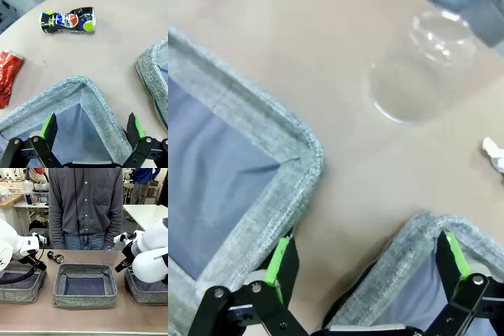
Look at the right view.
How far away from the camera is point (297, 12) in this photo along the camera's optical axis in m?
0.280

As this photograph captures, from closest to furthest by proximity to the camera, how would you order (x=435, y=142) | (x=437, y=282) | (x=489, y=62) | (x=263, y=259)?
(x=263, y=259), (x=437, y=282), (x=435, y=142), (x=489, y=62)

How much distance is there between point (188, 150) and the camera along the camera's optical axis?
0.799 feet

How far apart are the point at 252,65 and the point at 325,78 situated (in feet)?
0.281

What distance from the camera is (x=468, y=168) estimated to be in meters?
0.263

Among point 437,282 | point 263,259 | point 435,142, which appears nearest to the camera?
point 263,259

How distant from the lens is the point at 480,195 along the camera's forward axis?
25.9cm

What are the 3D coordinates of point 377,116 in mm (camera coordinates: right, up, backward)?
(43, 54, -265)

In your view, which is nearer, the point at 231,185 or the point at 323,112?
the point at 231,185

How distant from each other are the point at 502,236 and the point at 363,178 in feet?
0.602

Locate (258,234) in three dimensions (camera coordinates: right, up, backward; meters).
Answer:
(-0.071, -0.061, -0.224)

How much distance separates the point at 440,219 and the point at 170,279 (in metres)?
0.273

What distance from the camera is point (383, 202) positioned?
0.252 meters

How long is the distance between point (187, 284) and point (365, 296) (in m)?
0.184

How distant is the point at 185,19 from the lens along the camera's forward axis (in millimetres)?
272

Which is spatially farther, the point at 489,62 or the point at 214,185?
the point at 489,62

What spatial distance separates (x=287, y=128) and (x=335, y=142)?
0.182 ft

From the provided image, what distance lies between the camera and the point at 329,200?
0.818 feet

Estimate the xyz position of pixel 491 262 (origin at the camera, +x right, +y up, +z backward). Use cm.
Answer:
(14.0, -8.4, -19.1)

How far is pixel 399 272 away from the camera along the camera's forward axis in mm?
174

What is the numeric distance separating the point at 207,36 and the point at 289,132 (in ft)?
0.606

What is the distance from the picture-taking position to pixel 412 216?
25.2cm
